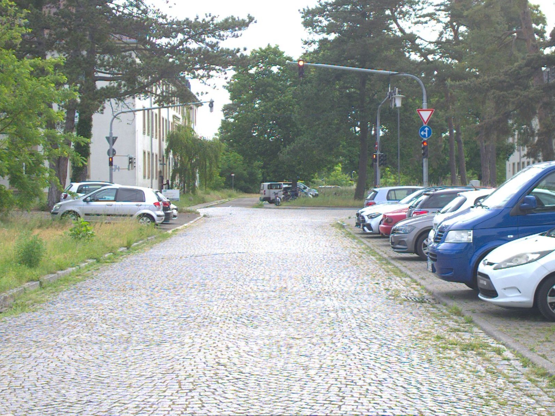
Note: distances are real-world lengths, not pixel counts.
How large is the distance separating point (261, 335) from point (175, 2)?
2018 inches

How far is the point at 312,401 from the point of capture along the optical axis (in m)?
8.37

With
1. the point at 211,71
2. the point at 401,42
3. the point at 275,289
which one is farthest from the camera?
the point at 401,42

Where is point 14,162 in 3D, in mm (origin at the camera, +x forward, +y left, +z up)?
(36019, 7988, 1376)

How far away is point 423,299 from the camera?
17238 millimetres

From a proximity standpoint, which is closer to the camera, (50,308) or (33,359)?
(33,359)

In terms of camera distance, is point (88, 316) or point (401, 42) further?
point (401, 42)

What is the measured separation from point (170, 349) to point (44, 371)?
1429 mm

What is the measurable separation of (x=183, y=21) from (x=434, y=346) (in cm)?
5298

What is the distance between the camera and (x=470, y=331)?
13.4 meters

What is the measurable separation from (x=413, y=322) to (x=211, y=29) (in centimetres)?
4758

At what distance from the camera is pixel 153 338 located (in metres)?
12.0

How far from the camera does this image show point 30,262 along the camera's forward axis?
65.5 feet

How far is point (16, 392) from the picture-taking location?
350 inches

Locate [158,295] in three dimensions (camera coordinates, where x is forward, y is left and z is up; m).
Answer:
(16.66, 1.66, -1.23)

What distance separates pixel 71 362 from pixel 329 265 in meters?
13.2

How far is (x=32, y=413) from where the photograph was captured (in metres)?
7.98

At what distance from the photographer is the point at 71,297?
1708 centimetres

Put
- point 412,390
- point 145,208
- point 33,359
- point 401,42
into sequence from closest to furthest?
point 412,390
point 33,359
point 145,208
point 401,42

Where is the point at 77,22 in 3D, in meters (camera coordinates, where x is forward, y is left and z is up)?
(56.54, 9.54, 8.80)

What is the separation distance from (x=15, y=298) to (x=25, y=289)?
112 centimetres

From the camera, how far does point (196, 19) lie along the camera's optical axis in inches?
2510

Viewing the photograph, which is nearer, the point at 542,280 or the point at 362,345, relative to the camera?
the point at 362,345
